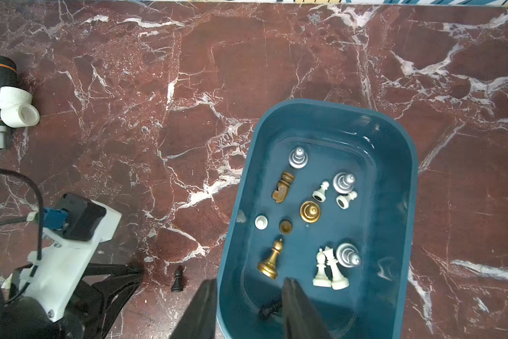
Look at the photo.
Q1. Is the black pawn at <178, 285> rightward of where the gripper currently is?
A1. No

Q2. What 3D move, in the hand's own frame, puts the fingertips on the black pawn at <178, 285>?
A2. 0.089 m left, then 0.163 m down, then 0.122 m forward

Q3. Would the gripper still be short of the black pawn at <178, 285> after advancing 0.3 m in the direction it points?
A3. No

